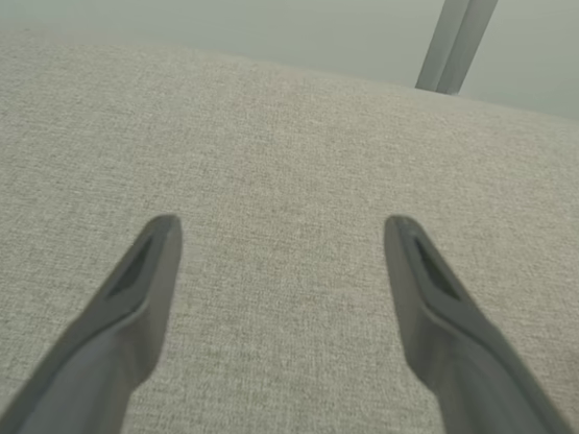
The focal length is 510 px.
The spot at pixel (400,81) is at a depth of 73 cm.
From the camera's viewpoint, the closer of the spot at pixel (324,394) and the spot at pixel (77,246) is the spot at pixel (324,394).
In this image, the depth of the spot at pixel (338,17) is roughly 68 cm.
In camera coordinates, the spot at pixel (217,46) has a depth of 71 cm.
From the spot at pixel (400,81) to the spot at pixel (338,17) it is 13 cm.
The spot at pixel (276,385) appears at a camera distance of 18 cm.
